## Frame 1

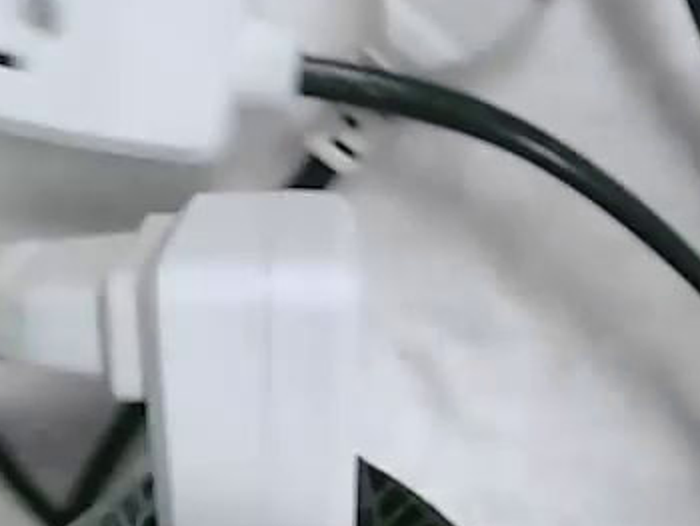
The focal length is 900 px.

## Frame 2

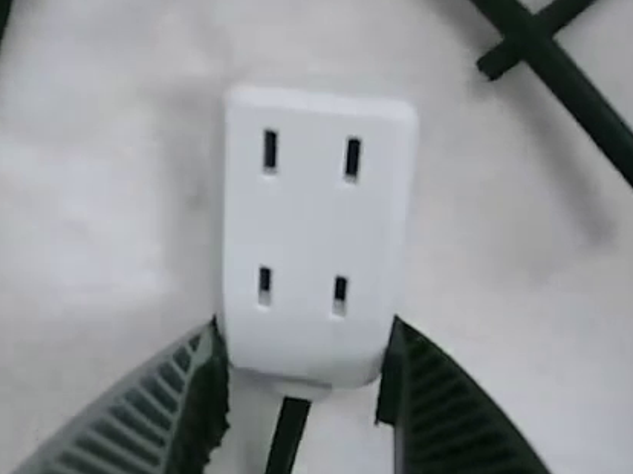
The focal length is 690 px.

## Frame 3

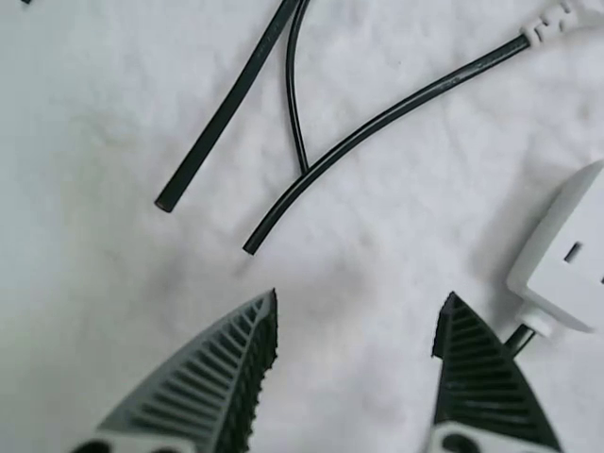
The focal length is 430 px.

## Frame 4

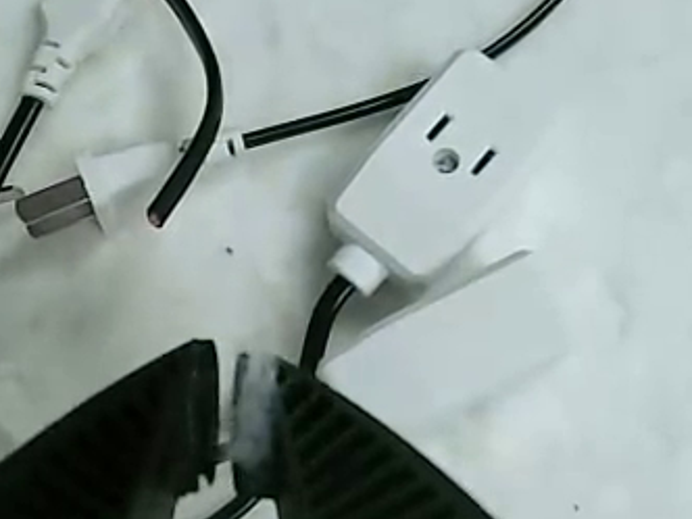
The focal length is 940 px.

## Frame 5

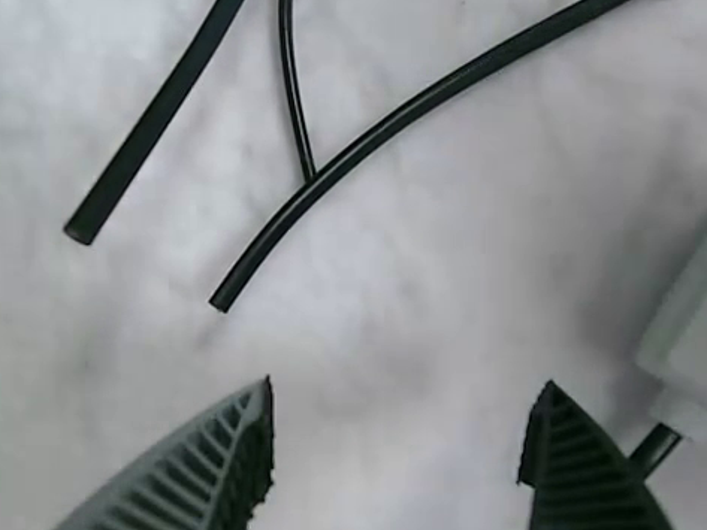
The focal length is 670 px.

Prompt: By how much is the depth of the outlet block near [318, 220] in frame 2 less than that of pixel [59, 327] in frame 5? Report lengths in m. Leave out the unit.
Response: 0.069

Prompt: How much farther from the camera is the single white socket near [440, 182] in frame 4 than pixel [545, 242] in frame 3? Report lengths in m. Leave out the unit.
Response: 0.064

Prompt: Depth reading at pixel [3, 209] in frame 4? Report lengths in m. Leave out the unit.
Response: 0.224

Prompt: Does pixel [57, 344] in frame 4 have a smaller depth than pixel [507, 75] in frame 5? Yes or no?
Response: no

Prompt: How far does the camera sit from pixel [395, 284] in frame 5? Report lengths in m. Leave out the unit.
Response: 0.159

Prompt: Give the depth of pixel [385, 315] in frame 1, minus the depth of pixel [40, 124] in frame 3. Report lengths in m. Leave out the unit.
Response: -0.051

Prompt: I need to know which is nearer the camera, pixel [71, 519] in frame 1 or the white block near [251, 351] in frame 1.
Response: white block near [251, 351] in frame 1

